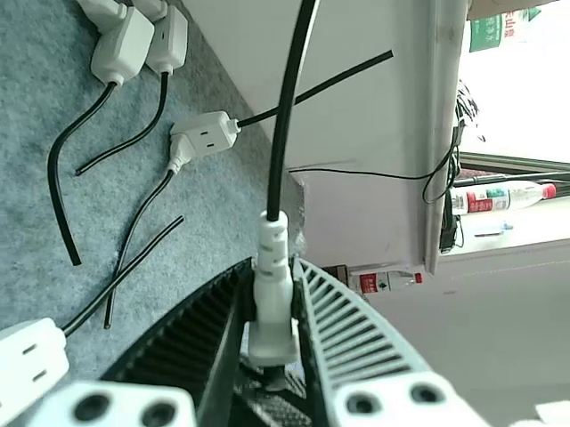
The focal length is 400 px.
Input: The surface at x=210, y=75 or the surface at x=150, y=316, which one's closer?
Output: The surface at x=150, y=316
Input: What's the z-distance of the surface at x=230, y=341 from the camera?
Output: 9.9 cm
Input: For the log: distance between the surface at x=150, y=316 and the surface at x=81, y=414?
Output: 22.2 cm
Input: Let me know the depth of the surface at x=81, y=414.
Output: 7.0 cm
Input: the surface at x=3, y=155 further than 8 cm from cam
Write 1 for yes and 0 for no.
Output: 1
